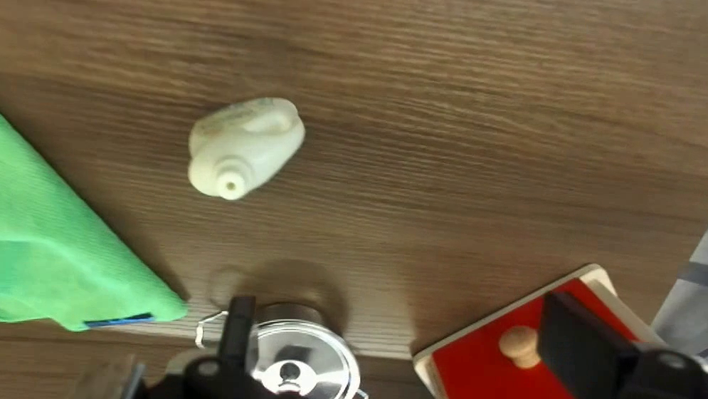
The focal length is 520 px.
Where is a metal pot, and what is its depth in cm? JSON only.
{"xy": [302, 362], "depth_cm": 36.1}
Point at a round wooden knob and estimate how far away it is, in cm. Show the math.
Location: (520, 337)
Endpoints: (516, 326), (521, 367)
Apparent size = sqrt((521 - 516)**2 + (367 - 326)**2) = 41 px
Real size ~ 2.7 cm
Distance from the camera = focal length * real size / apparent size = 520 * 2.7 / 41 = 34.2 cm
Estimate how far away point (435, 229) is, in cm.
35.0
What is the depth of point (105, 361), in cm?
40.0
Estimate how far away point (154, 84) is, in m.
0.302
